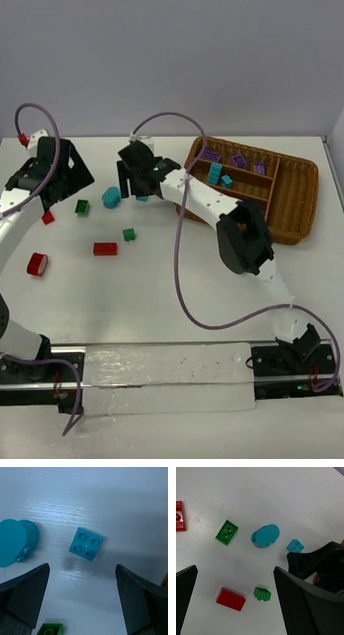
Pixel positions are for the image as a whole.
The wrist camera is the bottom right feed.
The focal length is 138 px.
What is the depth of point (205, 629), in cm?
32.3
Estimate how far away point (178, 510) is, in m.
0.278
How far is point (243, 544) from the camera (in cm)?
32.8
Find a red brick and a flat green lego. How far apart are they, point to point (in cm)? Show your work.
Red brick: at (230, 599), depth ≈ 31.3 cm
Flat green lego: at (227, 532), depth ≈ 29.7 cm
Difference across the image ≈ 15.1 cm
Depth difference = 31.3 − 29.7 = 1.6 cm
Distance = √(difference across the image² + depth difference²) = √(15.1² + 1.6²) = 15.2 cm
